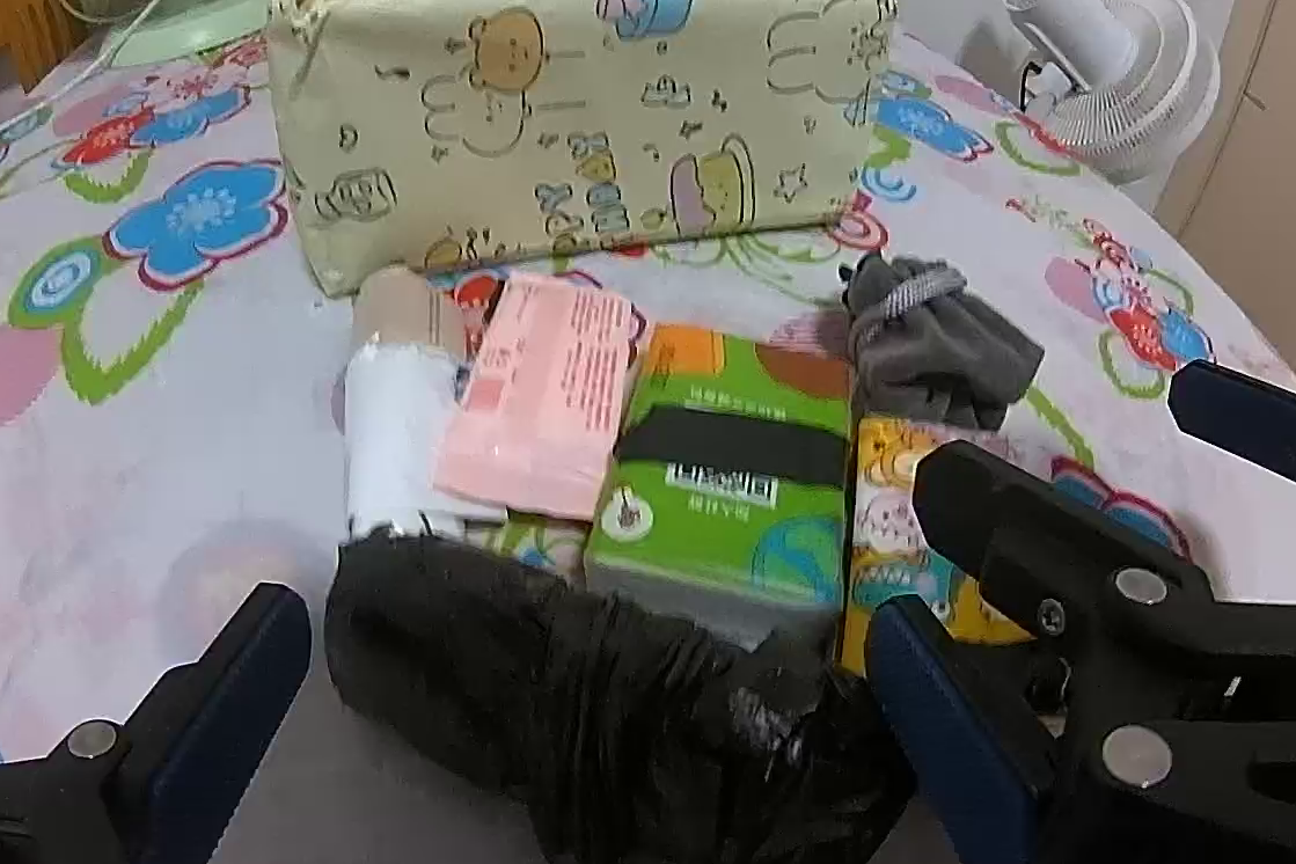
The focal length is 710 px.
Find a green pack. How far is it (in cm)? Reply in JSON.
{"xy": [719, 521], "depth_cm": 14.0}
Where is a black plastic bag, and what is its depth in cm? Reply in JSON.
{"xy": [635, 730], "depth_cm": 10.2}
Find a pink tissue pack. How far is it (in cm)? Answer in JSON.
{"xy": [532, 432], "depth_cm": 16.5}
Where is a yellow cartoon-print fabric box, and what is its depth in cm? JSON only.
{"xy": [493, 82], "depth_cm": 17.8}
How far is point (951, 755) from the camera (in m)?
0.073
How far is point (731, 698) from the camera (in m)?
0.101
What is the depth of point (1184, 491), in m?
0.177
